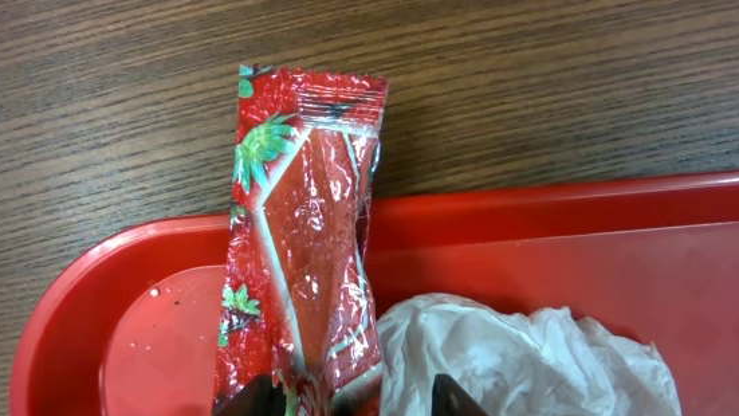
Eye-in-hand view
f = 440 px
From the middle of the image, which direction, right or left, should a sideways sweep go so that it meets the red tray at [649, 252] on its way to the border?
=> right
Would cropping away the right half of this picture keep the part of the red tray at [649, 252] in view?
=> no
